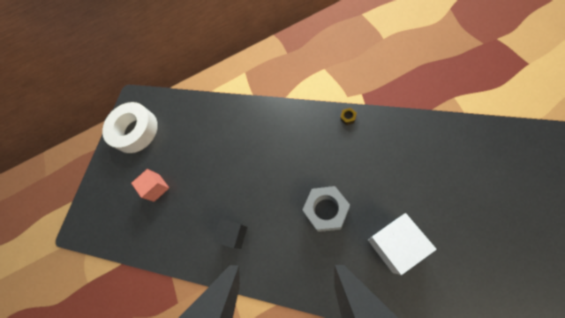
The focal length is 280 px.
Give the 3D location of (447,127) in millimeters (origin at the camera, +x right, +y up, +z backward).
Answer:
(171, 33, -287)

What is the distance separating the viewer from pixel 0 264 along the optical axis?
0.33 m

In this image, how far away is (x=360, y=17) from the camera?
14.06 inches

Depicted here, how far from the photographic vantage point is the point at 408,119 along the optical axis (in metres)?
0.30

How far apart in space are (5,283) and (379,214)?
422mm

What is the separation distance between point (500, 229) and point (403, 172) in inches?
3.71

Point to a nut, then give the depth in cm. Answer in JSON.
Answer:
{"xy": [325, 195], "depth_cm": 26.8}

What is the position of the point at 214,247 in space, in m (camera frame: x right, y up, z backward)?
(-0.071, -0.092, -0.286)

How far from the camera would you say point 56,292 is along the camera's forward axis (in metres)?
0.30

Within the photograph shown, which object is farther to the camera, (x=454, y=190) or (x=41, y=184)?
(x=41, y=184)

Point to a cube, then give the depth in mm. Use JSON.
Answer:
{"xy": [402, 245], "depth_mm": 225}

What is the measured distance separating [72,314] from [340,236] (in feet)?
0.95

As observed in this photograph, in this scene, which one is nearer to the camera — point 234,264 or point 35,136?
point 234,264

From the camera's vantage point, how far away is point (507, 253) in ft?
0.79

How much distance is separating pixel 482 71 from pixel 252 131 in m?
0.26

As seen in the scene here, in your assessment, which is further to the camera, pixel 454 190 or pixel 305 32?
pixel 305 32

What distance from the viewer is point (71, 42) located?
0.53m

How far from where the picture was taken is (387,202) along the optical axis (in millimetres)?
272

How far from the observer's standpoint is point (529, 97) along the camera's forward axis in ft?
0.93
